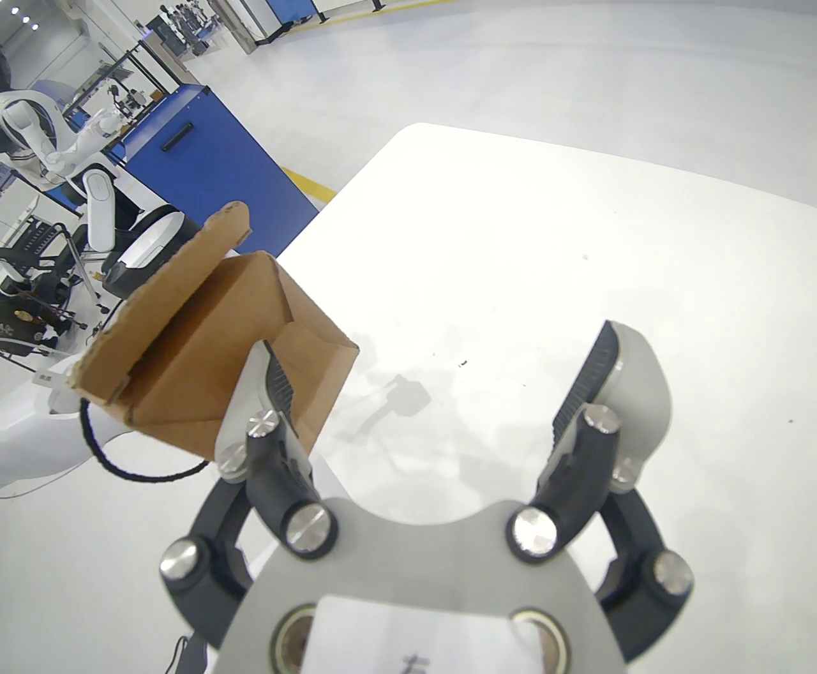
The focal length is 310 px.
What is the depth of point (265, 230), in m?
1.329
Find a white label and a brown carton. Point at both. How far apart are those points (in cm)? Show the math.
White label: at (361, 637), depth ≈ 4.4 cm
Brown carton: at (163, 371), depth ≈ 9.9 cm
Difference in the image plane ≈ 8.5 cm
Depth difference = 9.9 - 4.4 = 5.5 cm
Total distance = sqrt(difference in the image plane^2 + depth difference^2) = sqrt(8.5^2 + 5.5^2) = 10.1 cm
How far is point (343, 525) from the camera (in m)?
0.060
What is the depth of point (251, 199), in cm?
123.6
